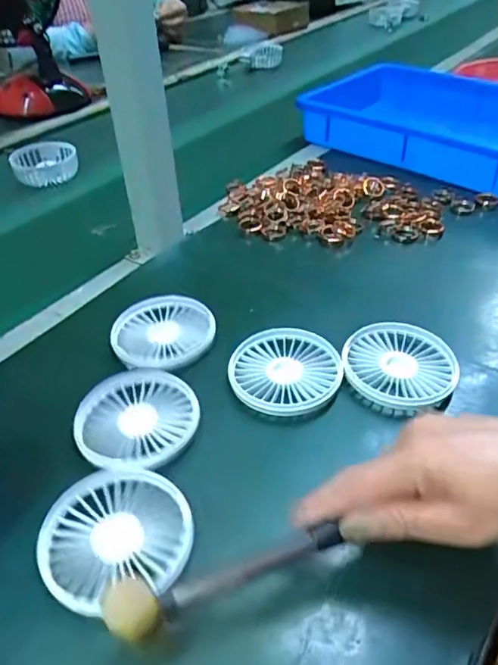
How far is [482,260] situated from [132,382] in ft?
1.241

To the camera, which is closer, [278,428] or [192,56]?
[278,428]

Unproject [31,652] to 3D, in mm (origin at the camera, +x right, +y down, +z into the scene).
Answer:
(-118, 173, 286)

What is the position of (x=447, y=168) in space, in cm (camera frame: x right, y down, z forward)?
(24.7, -20.4, 65.8)

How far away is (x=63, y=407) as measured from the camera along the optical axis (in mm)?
459

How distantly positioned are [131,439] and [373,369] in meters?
0.192

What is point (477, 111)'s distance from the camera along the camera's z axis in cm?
78.9

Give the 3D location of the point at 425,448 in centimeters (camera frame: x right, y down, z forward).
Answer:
(8.9, 5.8, 26.7)

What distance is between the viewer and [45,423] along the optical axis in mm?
442

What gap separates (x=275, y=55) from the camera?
993 mm

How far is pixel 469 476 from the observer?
25.7 cm

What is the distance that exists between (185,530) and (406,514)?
0.441ft

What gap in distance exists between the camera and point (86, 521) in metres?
0.331

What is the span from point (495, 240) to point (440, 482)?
408 mm

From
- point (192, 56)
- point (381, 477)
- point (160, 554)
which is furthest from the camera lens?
point (192, 56)

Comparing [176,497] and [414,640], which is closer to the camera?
[414,640]

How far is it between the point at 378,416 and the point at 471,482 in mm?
144

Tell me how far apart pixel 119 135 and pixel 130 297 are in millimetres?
151

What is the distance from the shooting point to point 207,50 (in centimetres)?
109.3

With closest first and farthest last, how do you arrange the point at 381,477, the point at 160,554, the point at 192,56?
the point at 381,477, the point at 160,554, the point at 192,56

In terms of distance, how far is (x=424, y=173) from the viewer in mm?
688

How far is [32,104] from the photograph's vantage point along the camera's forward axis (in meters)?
0.856

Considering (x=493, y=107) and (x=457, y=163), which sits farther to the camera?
(x=493, y=107)
